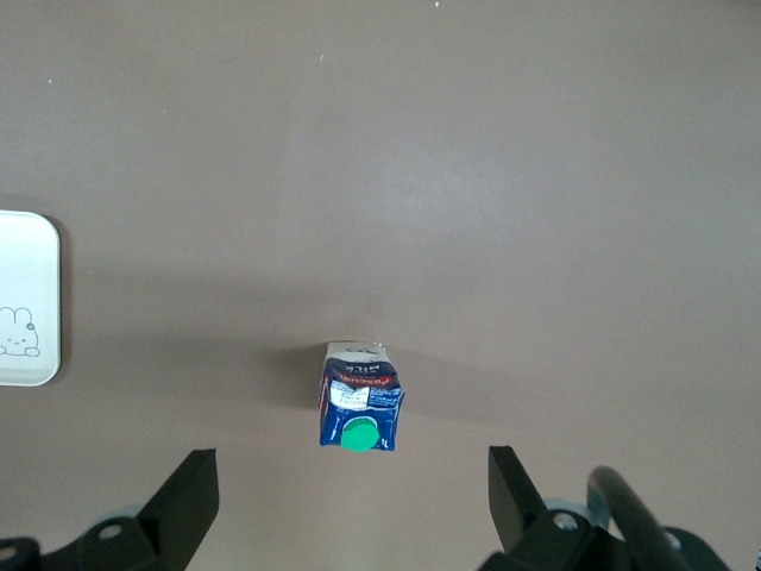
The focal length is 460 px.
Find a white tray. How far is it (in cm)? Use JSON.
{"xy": [30, 292], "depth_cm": 57.0}
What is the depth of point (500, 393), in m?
0.632
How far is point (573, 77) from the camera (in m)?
0.586
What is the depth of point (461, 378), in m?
0.627
